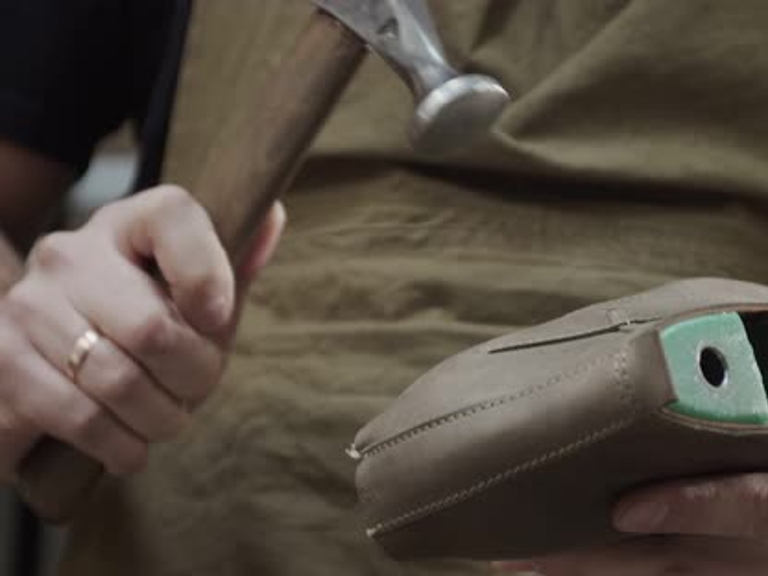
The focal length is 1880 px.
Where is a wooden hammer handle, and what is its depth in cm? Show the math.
Pixel: (228, 207)
Endpoints: (36, 510), (342, 26)
Apparent size = sqrt((342 - 36)**2 + (510 - 26)**2) = 573 px
True size ~ 21.4 cm
Distance = focal length * true size / apparent size = 1880 * 21.4 / 573 = 70.2 cm
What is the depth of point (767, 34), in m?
0.781
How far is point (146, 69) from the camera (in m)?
0.900
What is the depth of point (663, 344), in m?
0.492
